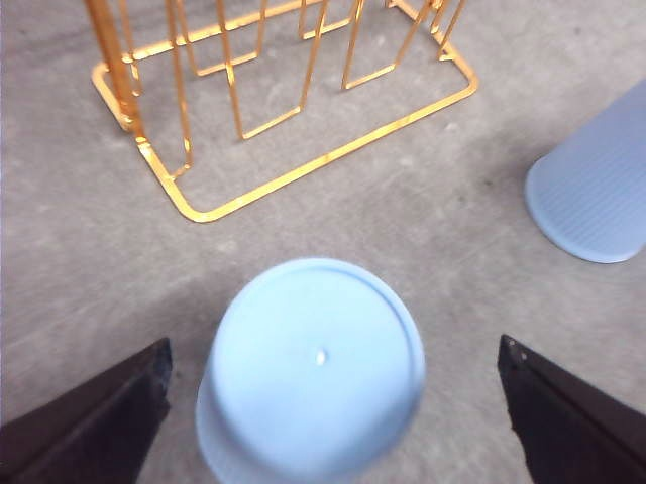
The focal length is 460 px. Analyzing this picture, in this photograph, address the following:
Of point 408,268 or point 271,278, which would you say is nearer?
point 271,278

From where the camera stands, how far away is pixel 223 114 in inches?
11.26

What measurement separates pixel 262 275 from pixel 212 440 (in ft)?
0.160

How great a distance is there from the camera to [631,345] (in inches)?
10.39

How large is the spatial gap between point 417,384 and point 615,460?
52 mm

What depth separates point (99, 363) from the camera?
0.696ft

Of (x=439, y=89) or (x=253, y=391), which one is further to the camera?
(x=439, y=89)

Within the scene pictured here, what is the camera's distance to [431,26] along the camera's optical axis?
350mm

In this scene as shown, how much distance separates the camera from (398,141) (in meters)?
0.301

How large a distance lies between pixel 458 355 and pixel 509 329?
0.116 ft

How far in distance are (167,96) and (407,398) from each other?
24.4cm

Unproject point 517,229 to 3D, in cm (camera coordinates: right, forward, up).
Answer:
(11.3, 28.7, 0.7)

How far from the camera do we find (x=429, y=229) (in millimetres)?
276

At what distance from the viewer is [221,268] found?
0.242 metres

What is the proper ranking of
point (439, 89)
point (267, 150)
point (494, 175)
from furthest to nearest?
point (439, 89) → point (494, 175) → point (267, 150)

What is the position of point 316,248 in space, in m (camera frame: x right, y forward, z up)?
(-0.011, 0.257, -0.004)

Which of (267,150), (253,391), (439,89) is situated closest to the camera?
(253,391)

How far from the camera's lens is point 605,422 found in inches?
3.27

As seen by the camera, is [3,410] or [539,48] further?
[539,48]

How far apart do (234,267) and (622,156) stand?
20.9 cm

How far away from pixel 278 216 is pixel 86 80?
14.7 centimetres

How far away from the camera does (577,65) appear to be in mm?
367

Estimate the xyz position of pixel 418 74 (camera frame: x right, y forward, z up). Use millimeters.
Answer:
(59, 332, 121)
